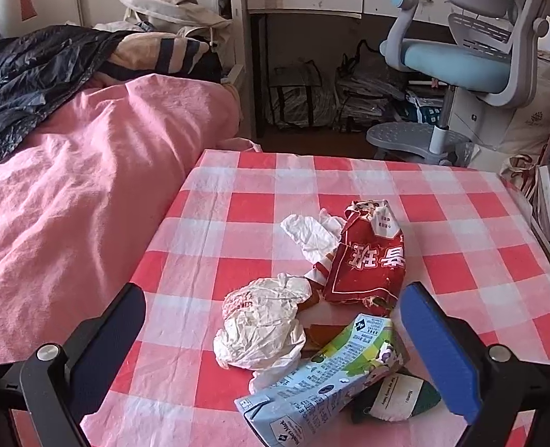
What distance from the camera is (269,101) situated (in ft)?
4.441

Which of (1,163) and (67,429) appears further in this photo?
(1,163)

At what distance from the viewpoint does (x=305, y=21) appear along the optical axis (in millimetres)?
1377

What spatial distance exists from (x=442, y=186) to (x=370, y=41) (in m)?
1.332

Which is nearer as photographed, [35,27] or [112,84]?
[112,84]

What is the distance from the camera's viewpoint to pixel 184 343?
0.261 metres

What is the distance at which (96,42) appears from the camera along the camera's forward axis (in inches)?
21.90

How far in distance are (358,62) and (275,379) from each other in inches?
59.51

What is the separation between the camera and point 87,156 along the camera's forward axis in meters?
0.399

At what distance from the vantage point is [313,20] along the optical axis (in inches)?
53.81

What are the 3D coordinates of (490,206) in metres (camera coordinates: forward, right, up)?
(0.386, 0.312, 0.018)

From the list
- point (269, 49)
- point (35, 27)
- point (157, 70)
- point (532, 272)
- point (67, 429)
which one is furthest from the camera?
point (269, 49)

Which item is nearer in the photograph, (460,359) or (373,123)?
(460,359)

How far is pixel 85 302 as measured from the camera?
267 millimetres

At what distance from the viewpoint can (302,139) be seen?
55.44 inches

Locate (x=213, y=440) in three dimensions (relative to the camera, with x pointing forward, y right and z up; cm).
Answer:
(19.8, -4.5, -16.6)

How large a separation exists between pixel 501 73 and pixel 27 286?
92.7cm

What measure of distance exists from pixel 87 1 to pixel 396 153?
4.351 feet

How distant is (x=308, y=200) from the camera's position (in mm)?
407

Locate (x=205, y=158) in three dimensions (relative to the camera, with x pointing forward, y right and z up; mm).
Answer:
(472, -106, 98)

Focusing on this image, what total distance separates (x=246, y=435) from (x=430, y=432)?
0.475 feet

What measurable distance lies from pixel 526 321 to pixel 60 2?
5.180ft

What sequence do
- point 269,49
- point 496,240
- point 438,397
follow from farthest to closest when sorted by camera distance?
point 269,49
point 496,240
point 438,397
